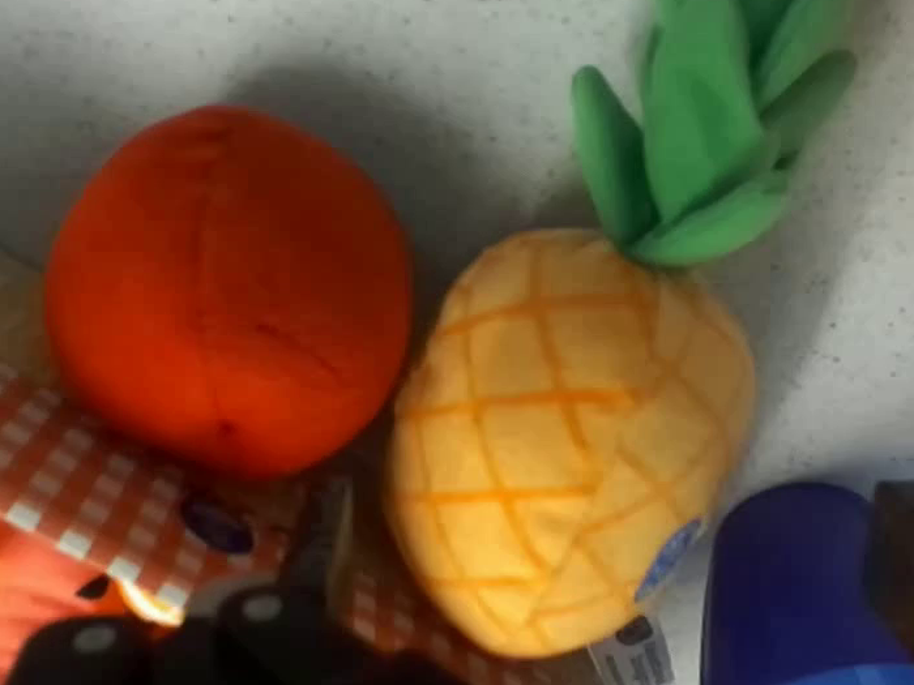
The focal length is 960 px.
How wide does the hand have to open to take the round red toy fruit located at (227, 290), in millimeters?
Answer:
About 77 millimeters
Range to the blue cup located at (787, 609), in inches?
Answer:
About 8.7 inches
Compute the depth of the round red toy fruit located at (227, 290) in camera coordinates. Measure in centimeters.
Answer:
About 18.6 centimeters
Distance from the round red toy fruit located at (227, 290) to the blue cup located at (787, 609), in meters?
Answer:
About 0.146 meters
